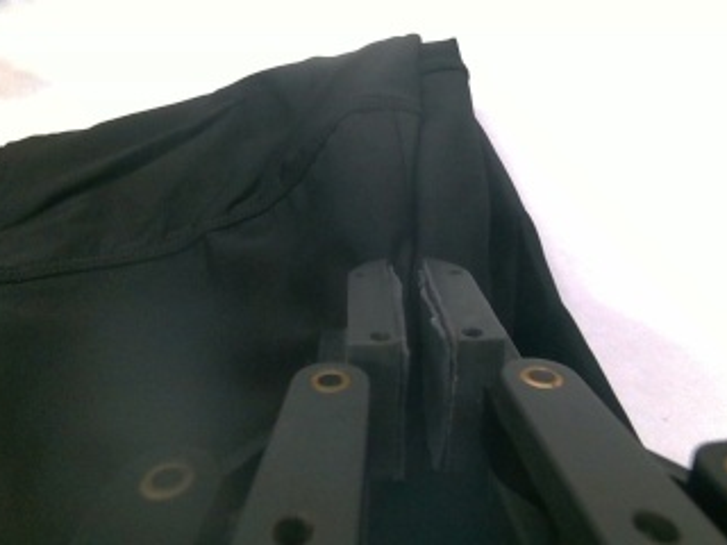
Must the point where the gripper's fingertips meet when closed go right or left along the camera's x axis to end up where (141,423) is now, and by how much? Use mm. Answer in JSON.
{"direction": "left", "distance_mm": 66}

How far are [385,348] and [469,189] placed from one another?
0.271ft

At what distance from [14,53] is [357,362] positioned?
308 millimetres

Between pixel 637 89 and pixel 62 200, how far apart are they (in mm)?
224

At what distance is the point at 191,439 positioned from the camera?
12.0 centimetres

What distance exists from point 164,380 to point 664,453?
13.0cm

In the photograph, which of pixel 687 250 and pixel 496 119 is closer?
pixel 687 250

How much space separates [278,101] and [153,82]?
0.269ft

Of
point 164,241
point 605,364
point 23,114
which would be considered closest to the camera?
point 605,364

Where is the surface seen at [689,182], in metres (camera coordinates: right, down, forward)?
(0.104, -0.029, 0.157)

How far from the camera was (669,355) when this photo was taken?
0.433 feet

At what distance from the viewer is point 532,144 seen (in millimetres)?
176

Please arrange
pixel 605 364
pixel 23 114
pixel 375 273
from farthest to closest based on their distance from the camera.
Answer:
pixel 23 114, pixel 605 364, pixel 375 273

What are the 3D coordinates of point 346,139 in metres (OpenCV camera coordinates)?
(-0.006, -0.045, 0.167)

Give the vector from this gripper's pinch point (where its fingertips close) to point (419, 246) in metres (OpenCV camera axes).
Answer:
(0.007, -0.014, 0.023)

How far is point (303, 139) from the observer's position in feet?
0.589

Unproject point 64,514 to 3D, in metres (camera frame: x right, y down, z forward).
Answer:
(-0.070, 0.056, 0.114)

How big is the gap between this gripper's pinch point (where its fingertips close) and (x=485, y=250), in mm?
35

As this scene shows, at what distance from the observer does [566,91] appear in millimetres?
186

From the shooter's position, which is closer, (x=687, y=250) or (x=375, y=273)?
(x=375, y=273)

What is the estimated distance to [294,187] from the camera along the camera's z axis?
0.562ft

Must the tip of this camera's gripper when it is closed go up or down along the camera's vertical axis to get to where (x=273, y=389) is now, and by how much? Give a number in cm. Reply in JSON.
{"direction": "down", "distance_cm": 2.4}

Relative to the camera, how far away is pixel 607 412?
0.063m

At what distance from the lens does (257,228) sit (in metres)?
0.167

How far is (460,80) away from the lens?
0.575 feet

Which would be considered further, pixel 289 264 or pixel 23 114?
pixel 23 114

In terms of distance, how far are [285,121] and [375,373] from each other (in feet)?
0.451
